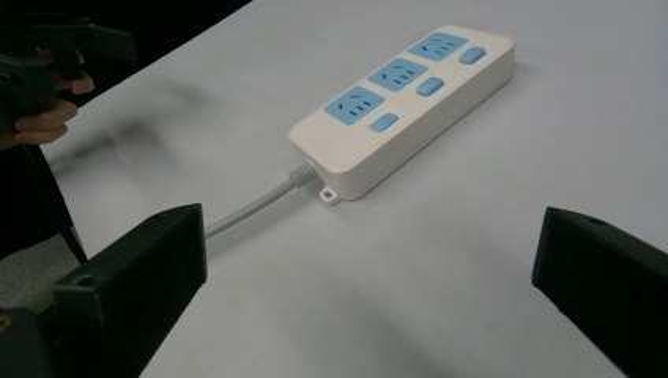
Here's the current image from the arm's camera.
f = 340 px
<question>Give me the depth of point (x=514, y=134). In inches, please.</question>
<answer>about 8.7 in</answer>
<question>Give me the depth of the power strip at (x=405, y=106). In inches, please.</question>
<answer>about 8.9 in</answer>
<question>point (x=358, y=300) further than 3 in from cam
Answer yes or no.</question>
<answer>yes</answer>
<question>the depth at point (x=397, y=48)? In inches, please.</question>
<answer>about 13.2 in</answer>
